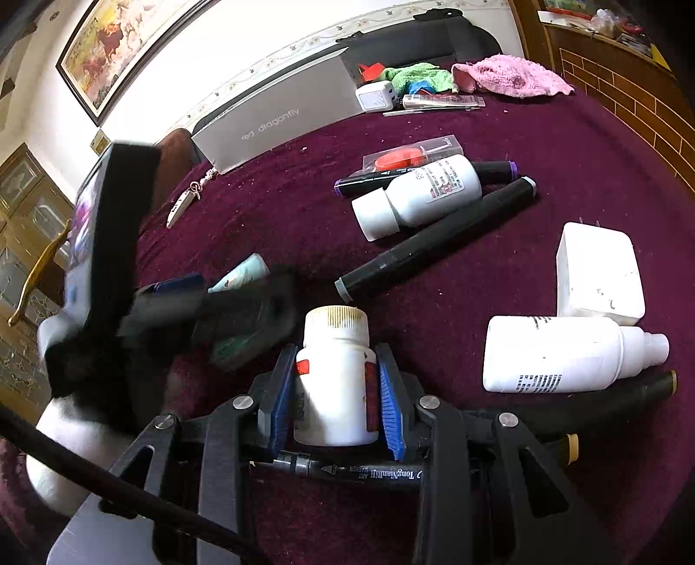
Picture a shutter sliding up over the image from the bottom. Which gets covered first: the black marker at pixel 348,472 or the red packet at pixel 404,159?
The black marker
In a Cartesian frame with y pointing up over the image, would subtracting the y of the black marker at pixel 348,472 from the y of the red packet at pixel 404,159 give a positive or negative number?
Positive
